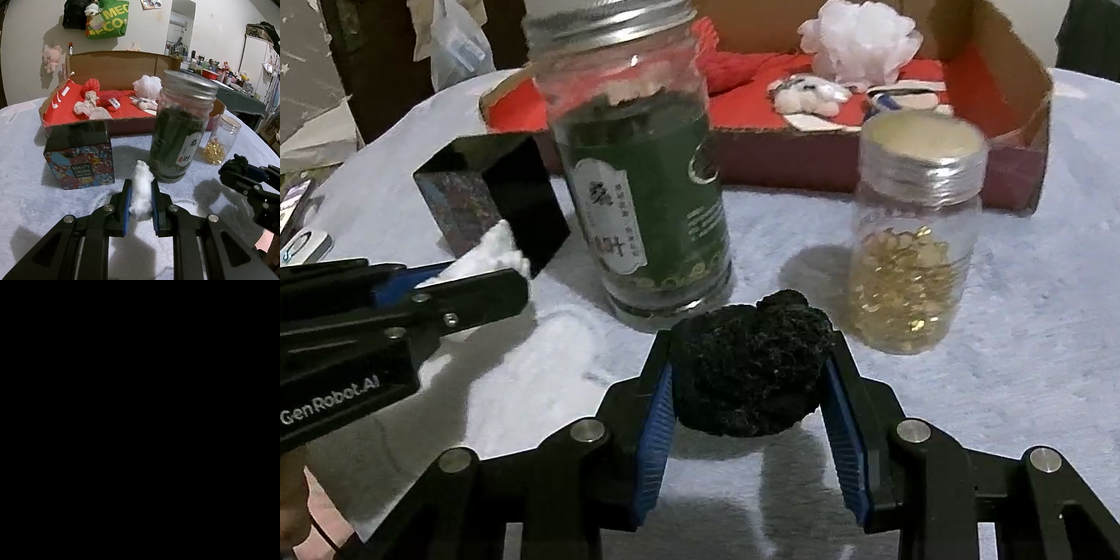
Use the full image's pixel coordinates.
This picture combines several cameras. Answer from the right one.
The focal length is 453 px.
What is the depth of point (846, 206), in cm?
22.7
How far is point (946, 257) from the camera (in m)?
0.13
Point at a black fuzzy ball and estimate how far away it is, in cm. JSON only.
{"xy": [751, 370], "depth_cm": 10.1}
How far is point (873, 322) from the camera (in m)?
0.15
